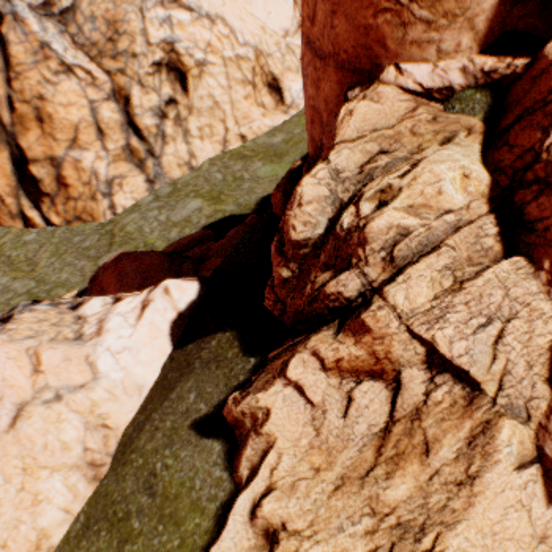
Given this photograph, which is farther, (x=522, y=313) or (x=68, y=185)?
(x=68, y=185)

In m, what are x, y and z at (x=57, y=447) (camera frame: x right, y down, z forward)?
(-3.15, 2.56, 7.86)

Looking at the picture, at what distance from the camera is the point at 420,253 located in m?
5.78

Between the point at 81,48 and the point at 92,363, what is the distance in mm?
16097

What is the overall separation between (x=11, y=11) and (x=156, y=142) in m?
5.96

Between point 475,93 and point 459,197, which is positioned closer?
point 459,197

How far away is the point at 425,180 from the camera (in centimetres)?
579

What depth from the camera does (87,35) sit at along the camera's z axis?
20.6 m

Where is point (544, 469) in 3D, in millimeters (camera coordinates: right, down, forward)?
(2993, 2154, 5079)

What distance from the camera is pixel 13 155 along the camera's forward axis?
20744mm

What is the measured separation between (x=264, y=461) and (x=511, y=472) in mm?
2898

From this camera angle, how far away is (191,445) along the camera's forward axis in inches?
279

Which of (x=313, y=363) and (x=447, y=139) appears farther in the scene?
(x=447, y=139)

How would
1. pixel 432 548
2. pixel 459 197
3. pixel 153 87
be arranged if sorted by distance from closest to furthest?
pixel 432 548 → pixel 459 197 → pixel 153 87

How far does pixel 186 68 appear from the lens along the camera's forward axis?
68.1ft

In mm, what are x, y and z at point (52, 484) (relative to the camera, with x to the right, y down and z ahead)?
(-3102, 3001, 7546)

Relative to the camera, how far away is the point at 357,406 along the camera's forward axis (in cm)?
601

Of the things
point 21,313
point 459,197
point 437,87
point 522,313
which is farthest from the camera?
point 21,313

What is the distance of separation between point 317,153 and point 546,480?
17.7 feet

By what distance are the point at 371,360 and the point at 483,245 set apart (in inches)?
76.0

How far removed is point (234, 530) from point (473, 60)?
22.2 ft

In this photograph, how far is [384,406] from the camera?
235 inches

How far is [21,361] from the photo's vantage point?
26.8 ft
